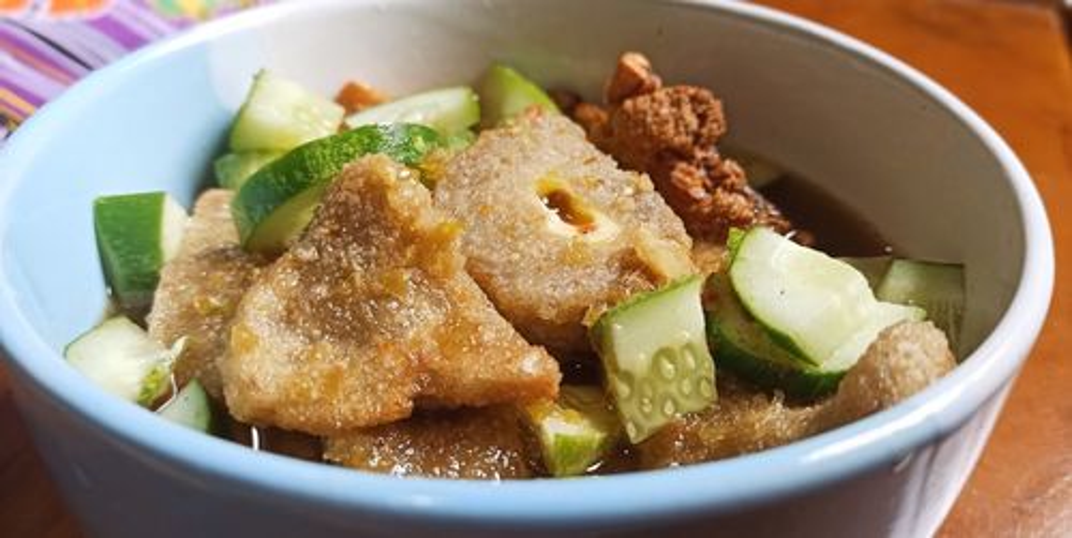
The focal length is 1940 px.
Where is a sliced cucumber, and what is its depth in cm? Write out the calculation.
Position in the image: (309, 178)
Edges: (236, 223), (421, 125)
Size in the image = sqrt((421 - 236)^2 + (223 - 125)^2) = 209 px
True size ≈ 3.2 cm
Depth = focal length * true size / size in the image = 1940 * 3.2 / 209 = 29.7 cm
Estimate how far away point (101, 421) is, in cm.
23.4
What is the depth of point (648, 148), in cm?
33.0
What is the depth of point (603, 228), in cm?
29.2
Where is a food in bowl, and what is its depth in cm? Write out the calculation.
Position in the image: (504, 286)
Edges: (106, 273), (961, 305)
Size in the image = sqrt((961 - 106)^2 + (305 - 273)^2) = 856 px
True size ≈ 12.2 cm
Depth = focal length * true size / size in the image = 1940 * 12.2 / 856 = 27.6 cm
